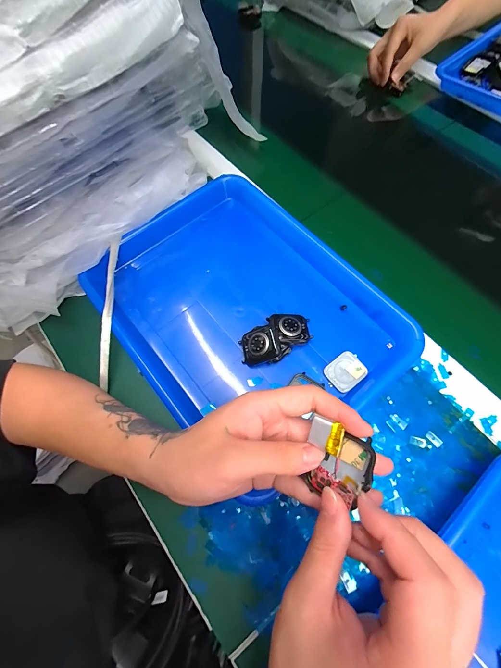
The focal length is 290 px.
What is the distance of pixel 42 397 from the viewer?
254 millimetres

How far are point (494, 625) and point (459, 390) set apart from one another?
187 millimetres

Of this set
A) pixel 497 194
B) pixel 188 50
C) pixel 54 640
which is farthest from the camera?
pixel 497 194

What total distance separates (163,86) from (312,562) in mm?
388

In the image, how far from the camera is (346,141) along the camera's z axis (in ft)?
6.369

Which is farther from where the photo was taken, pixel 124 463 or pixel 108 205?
pixel 108 205

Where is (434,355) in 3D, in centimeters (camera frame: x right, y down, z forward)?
(20.2, 2.3, 31.5)

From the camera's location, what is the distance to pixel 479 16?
1.598 ft

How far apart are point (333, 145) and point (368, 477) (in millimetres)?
2267

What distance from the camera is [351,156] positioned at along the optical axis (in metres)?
1.947

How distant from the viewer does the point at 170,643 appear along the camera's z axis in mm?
281

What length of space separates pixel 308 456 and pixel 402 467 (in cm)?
15.1

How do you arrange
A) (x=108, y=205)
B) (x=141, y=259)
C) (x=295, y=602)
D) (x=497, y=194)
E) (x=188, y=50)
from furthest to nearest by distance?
(x=497, y=194) > (x=141, y=259) > (x=108, y=205) > (x=188, y=50) > (x=295, y=602)

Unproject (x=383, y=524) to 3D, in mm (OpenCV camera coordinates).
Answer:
(67, 96, 145)

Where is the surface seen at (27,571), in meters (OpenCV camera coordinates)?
(-0.176, 0.188, 0.227)

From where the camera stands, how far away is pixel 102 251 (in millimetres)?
338

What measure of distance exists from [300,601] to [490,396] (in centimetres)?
27.6

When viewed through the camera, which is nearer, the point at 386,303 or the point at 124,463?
the point at 124,463

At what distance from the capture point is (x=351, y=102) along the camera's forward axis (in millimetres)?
662

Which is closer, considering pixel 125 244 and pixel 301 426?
pixel 301 426

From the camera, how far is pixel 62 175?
257 millimetres

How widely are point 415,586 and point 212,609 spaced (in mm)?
204

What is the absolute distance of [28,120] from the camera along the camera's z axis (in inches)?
8.29
